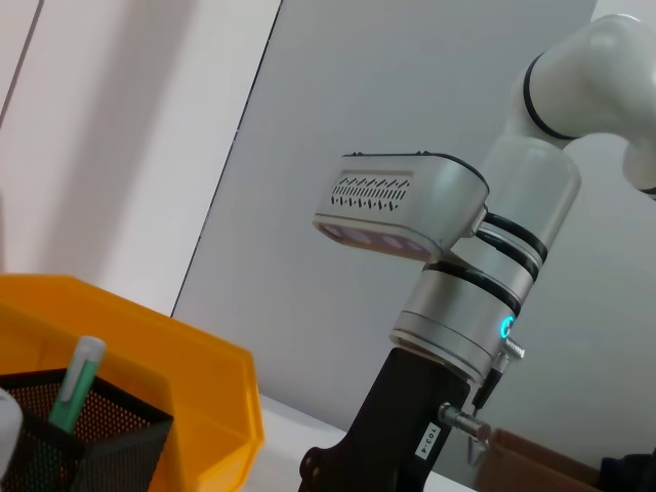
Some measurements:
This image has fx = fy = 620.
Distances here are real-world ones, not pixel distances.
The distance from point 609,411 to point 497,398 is 0.45 m.
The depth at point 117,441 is 0.29 m.
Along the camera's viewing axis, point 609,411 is 2.61 m out.
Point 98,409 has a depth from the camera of 0.36 m.
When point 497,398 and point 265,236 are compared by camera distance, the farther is point 497,398.
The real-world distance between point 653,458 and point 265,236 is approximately 2.41 m.
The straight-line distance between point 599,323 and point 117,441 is 2.65 m.
